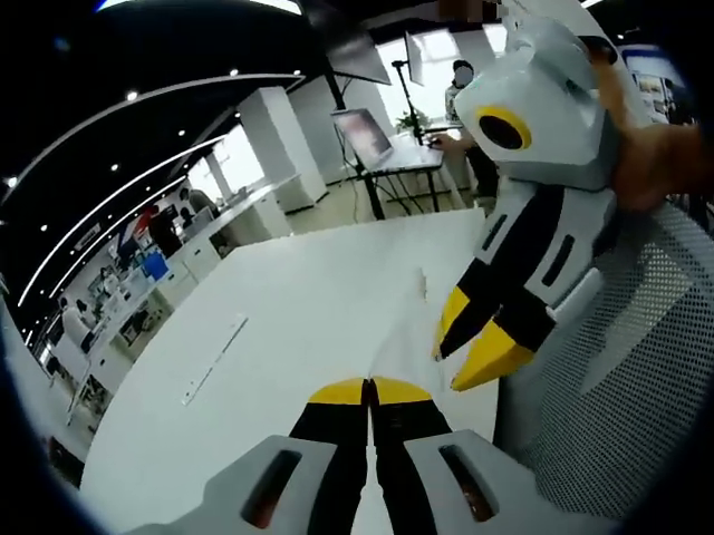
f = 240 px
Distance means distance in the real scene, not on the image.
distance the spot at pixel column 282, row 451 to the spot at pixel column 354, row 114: 38.4 inches.
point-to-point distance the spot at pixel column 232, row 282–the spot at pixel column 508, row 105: 37.6 inches.
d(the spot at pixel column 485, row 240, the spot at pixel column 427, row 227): 19.9 inches.
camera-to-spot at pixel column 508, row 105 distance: 2.6 inches.
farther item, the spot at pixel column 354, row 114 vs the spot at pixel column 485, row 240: The spot at pixel column 354, row 114.
